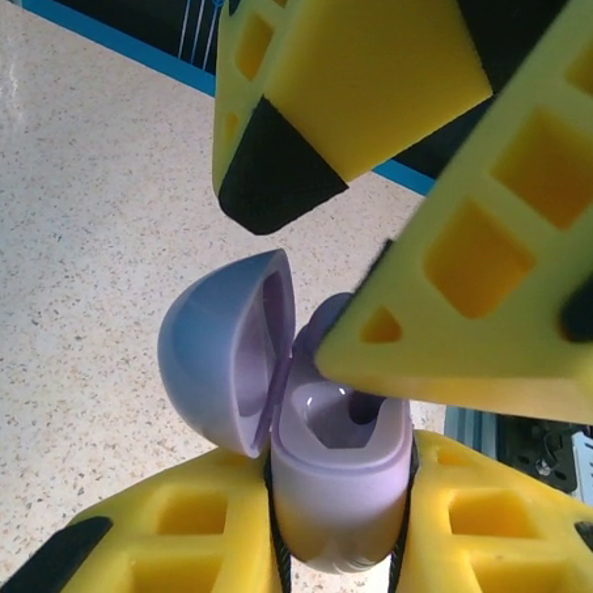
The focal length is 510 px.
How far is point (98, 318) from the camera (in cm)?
38.0
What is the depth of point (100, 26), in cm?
68.8
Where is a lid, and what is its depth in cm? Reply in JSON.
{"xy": [227, 330], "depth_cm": 6.9}
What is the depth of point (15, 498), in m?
0.285
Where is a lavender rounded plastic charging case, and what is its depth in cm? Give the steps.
Pixel: (236, 384)
Edge pixels: (202, 279), (400, 524)
Apparent span = sqrt((400 - 202)^2 + (524 - 279)^2) = 315 px
Physical span: about 4.6 cm
Distance from the camera = focal length * physical span / apparent span = 510 * 4.6 / 315 = 7.4 cm
